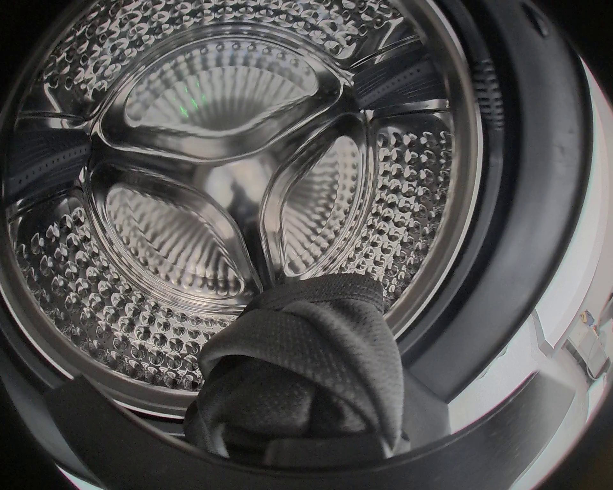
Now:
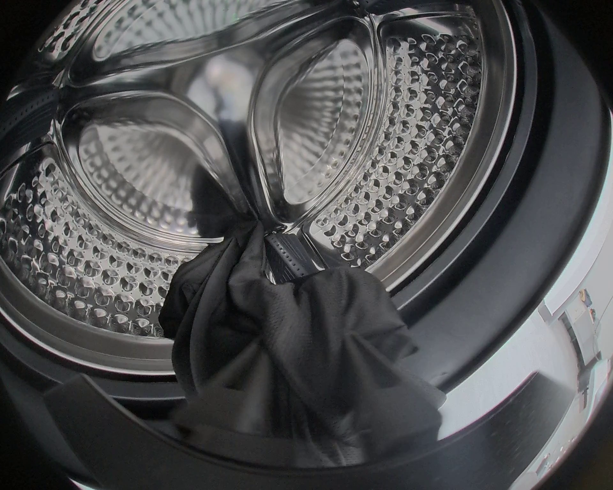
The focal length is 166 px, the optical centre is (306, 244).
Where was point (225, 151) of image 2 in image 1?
[237, 234]
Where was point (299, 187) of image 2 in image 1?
[297, 261]
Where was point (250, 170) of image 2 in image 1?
[257, 250]
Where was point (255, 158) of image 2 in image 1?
[261, 239]
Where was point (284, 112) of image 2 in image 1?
[288, 202]
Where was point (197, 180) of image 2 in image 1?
[209, 252]
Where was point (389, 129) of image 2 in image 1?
[378, 210]
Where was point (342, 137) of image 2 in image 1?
[337, 216]
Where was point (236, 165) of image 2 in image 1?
[244, 245]
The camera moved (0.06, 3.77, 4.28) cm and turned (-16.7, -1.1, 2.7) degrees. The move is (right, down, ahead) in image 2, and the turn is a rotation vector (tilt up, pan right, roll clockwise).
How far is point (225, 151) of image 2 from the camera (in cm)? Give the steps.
In image 1: (237, 234)
Lens distortion: too large to triangulate
Estimated depth: about 17.6 cm
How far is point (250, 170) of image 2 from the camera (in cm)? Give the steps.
In image 1: (257, 250)
Lens distortion: too large to triangulate
Estimated depth: about 20.8 cm
